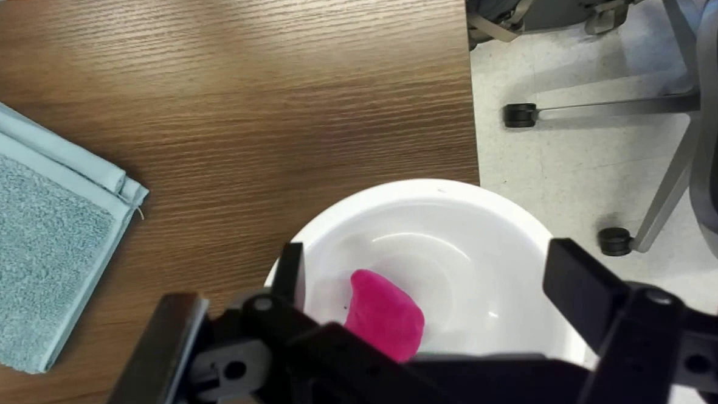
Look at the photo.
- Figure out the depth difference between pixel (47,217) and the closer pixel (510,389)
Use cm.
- Close to 21.5 cm.
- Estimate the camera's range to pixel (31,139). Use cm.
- Its depth is about 29.2 cm.
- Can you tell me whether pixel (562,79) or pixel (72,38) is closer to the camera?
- I'd say pixel (72,38).
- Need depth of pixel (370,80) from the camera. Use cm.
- Looks like 32.2 cm.
